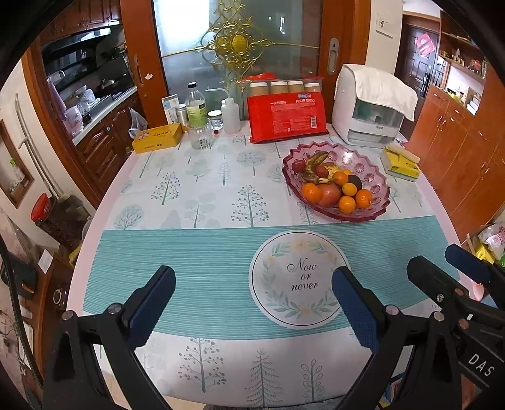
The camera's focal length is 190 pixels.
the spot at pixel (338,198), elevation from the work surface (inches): 2
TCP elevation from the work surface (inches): 9
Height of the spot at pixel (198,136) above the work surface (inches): 2
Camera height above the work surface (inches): 14
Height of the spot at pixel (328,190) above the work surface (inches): 2
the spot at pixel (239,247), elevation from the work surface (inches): 0
